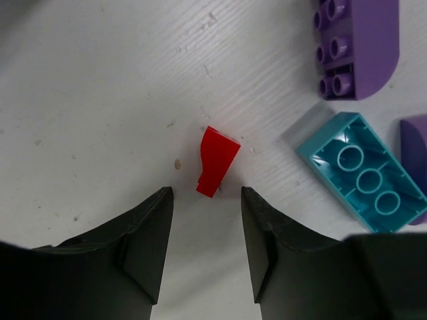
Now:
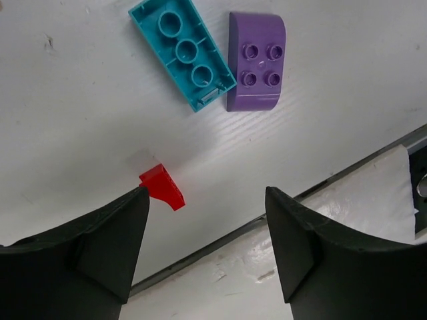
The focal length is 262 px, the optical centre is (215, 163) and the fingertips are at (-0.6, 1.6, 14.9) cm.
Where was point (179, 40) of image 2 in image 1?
[360, 171]
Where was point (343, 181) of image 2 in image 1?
out of view
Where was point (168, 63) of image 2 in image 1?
[346, 194]
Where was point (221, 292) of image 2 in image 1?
out of view
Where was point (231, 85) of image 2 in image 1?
[424, 208]
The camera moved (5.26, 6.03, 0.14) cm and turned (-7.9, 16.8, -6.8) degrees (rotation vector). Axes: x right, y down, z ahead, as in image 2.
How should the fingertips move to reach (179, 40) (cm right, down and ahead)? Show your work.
Same point in image 1: (360, 171)
Lens distortion: small
With the camera's turn undone = (360, 171) rotated by (7.9, -16.8, 6.8) degrees = (272, 147)
Parallax in y = 147 - 40 = 107 px
Pixels from centre = 147 - 163 = -16 px
Depth = (focal length * move down - pixels from centre * move ahead) / parallax = (262 * 6.03 - (-16) * 0.14) / 107 = (1579.86 - (-2.24)) / 107 = 1582.1 / 107 = 14.8 cm
Right of the camera = (x - centre x) * depth / focal length = (179 - 215) * 14.8 / 262 = -2.0 cm
Down from the camera = (y - centre y) * depth / focal length = (40 - 163) * 14.8 / 262 = -6.9 cm
From the fingertips = (right, down, depth) - fingertips = (-2.0, -6.9, 14.8) - (-0.6, 1.6, 14.9) = (-1.4, -8.5, -0.1) cm
Would the fingertips close on that exact spot? no
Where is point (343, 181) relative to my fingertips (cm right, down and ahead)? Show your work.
Same point in image 1: out of view, so can't triangulate
Depth by eye ≈ 24.0 cm
Right of the camera ≈ 11.9 cm
Down from the camera ≈ 1.7 cm
From the fingertips = (right, down, depth) - fingertips = (11.9, 1.7, 24.0) - (-0.6, 1.6, 14.9) = (12.5, 0.1, 9.1) cm
Would the fingertips close on that exact spot? no
